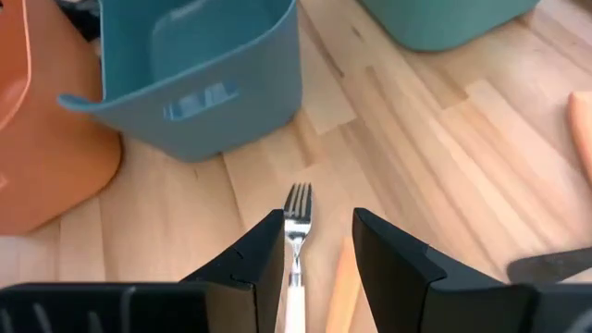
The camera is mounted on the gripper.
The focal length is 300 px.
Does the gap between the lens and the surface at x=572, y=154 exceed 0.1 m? yes
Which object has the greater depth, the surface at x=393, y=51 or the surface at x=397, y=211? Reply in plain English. From the camera's viewpoint, the farther of the surface at x=393, y=51 and the surface at x=397, y=211 is the surface at x=393, y=51.
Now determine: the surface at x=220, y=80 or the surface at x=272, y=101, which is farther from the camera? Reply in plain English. Out of the surface at x=220, y=80 and the surface at x=272, y=101, the one further from the camera is the surface at x=272, y=101.
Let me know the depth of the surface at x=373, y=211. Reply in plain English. From the viewpoint of this photo, the surface at x=373, y=211 is 0.242 m away.
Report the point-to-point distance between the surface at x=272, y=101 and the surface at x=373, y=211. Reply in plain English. A straight line from the surface at x=272, y=101 to the surface at x=373, y=211 would be 0.120 m long.
